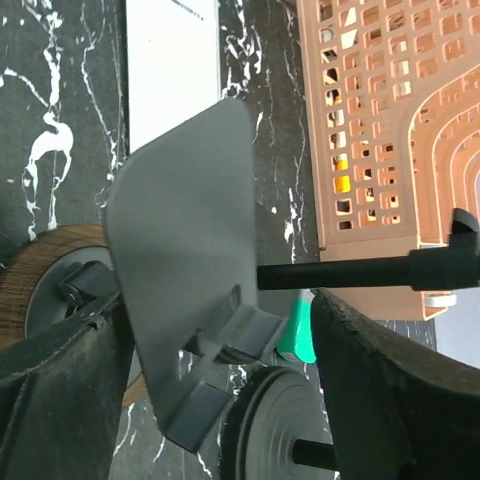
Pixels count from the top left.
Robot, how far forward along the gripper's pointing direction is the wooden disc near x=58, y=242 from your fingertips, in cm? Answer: 4.3 cm
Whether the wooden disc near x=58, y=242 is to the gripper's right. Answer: no
